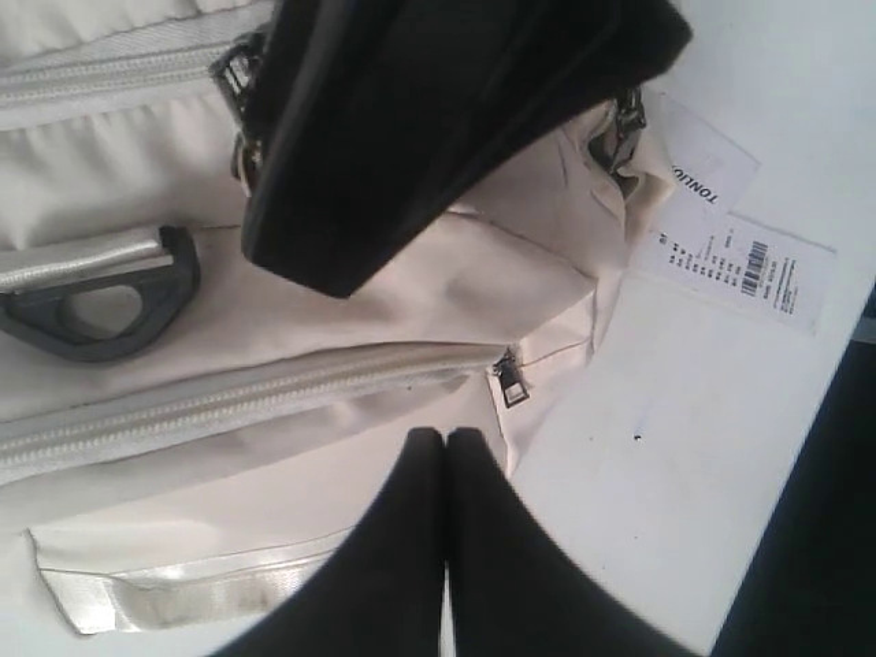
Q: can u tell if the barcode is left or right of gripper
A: right
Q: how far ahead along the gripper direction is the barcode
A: 9.9 in
